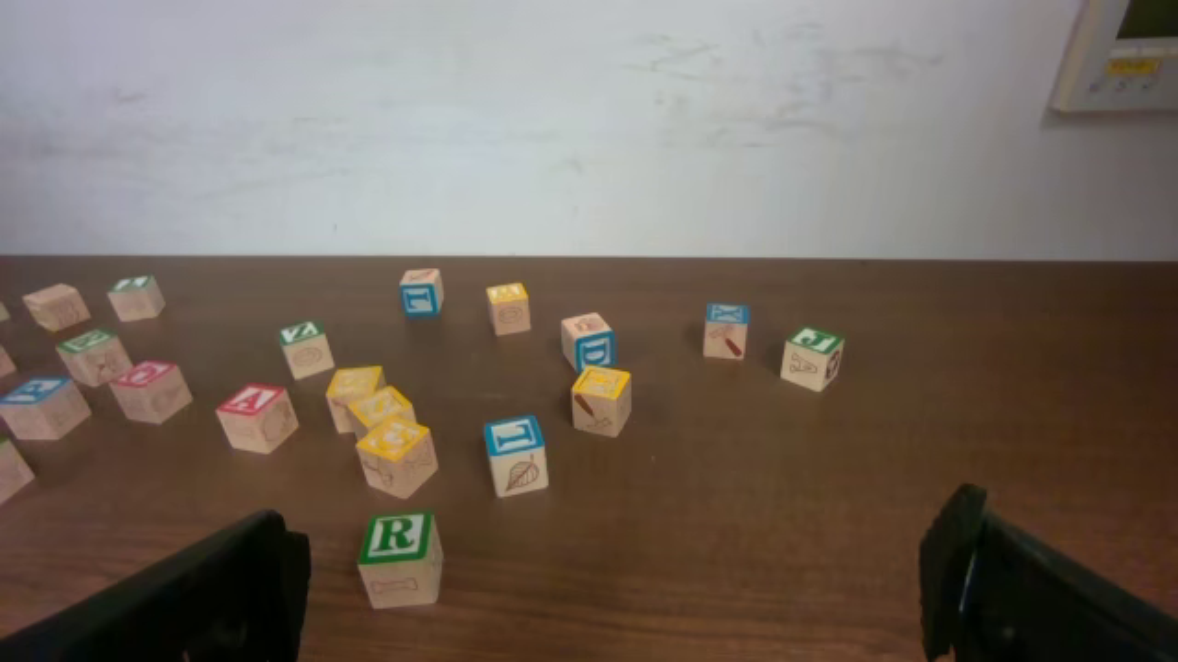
### Imagine a barrier running down the right edge of the frame. Which would be nearer to it sideways, the cube seen at <812, 361> or the block seen at <402, 559>?
The cube

### If only the left half of the picture were kept, would the cube seen at <812, 361> be cropped out?
Yes

### If an ultrasonic sensor beside the lens pinged both, which echo would return first: the block seen at <402, 559> or the cube seen at <812, 361>?
The block

